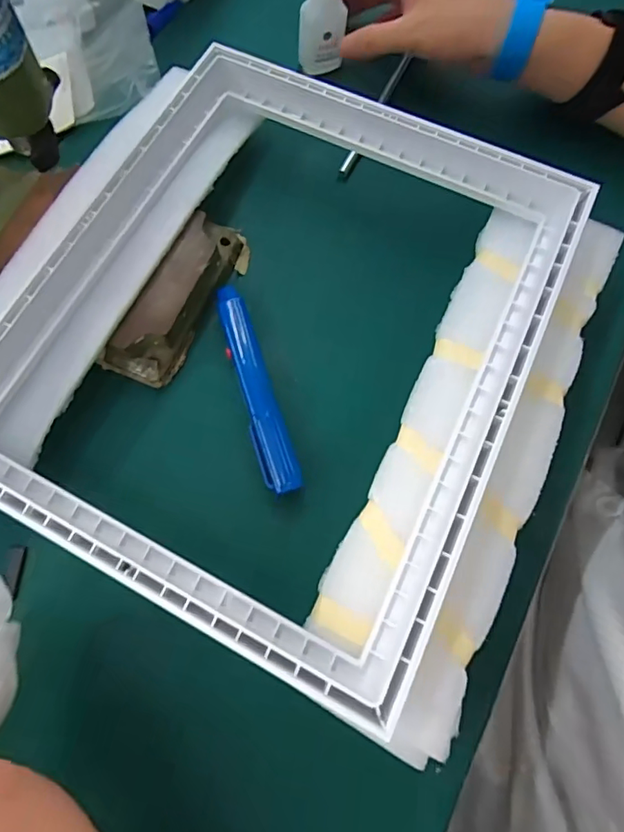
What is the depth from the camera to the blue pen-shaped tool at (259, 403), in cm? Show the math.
Edges: (219, 288), (288, 494)
Actual size across the view ≈ 13.9 cm
Size in pixels = √((288 - 219)² + (494 - 288)²) = 217 px
Focal length ≈ 510 px
Depth = focal length · actual size / size in pixels = 510 · 13.9 / 217 = 32.7 cm
